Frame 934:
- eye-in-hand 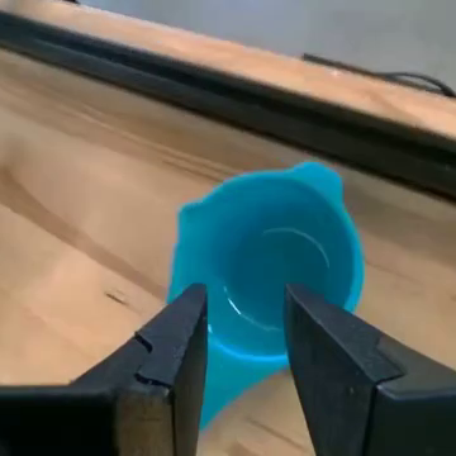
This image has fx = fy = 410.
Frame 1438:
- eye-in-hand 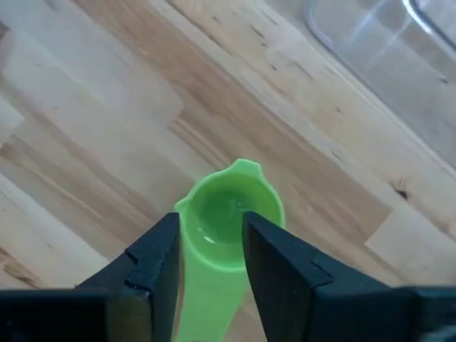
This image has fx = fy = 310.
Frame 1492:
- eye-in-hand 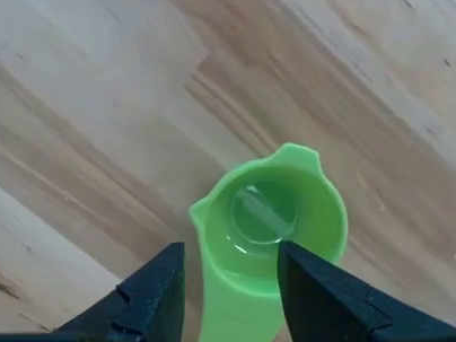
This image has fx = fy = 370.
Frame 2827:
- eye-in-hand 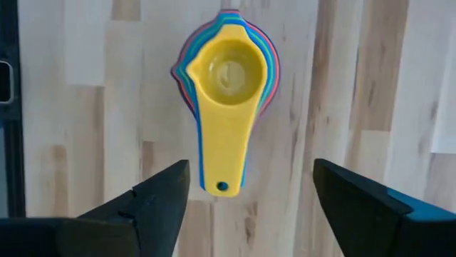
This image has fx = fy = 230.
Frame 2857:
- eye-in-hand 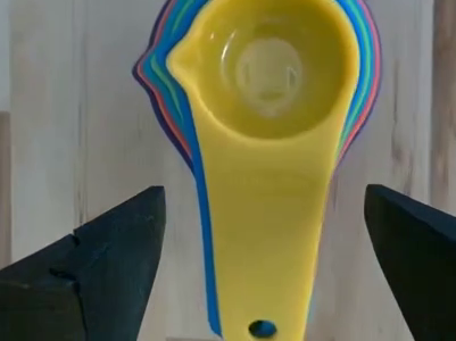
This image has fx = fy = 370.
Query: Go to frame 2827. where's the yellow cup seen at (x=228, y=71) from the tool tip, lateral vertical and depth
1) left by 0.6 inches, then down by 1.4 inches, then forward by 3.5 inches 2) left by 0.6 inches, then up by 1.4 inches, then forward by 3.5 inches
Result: 2
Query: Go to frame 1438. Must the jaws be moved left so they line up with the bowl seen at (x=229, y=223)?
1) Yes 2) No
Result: 2
